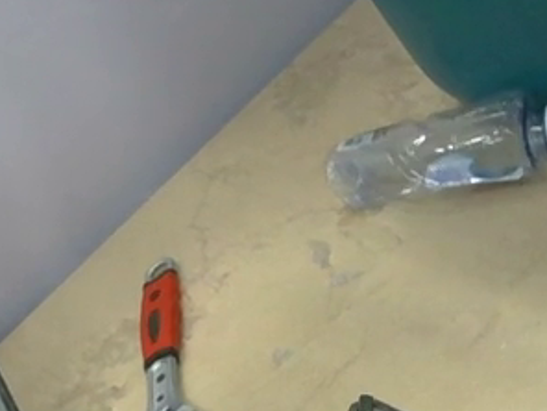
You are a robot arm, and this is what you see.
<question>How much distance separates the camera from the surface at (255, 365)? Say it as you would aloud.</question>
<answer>fifty-three centimetres</answer>
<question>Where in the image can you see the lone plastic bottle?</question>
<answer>(438, 154)</answer>
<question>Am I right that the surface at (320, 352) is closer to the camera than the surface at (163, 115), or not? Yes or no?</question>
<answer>yes</answer>
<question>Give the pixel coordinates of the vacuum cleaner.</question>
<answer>not in the image</answer>
